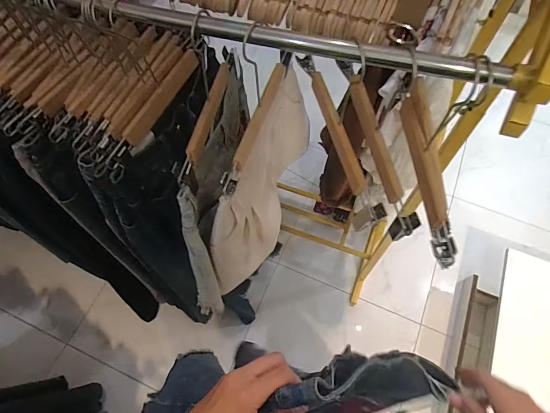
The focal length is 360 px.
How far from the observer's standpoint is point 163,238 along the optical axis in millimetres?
707

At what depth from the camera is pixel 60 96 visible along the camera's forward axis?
592 millimetres

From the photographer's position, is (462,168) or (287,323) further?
(462,168)

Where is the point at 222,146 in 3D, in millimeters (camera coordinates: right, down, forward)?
(-90, -103, 617)

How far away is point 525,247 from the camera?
1.405 metres

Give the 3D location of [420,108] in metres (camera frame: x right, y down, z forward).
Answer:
(0.203, -0.136, 0.500)

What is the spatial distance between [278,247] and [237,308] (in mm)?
295

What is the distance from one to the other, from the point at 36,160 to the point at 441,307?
1.396 m

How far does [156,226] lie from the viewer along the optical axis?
0.679 metres

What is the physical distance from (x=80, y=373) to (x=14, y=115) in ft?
3.528

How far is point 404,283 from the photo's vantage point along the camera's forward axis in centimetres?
141.3

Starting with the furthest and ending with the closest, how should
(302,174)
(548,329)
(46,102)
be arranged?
(302,174)
(548,329)
(46,102)

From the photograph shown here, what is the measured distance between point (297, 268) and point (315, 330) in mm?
249

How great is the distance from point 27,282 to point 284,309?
3.327 ft

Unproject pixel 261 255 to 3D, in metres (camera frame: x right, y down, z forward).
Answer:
(-0.029, 0.111, 0.801)

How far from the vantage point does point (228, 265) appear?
2.278 feet

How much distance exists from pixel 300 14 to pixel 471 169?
4.097ft

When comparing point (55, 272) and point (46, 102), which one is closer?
point (46, 102)

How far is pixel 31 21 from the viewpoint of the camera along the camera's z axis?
0.600 m

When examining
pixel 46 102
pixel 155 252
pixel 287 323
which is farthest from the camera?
pixel 287 323

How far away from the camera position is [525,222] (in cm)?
156.0

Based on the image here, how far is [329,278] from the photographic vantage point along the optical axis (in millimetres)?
1447

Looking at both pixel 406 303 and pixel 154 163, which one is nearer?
pixel 154 163
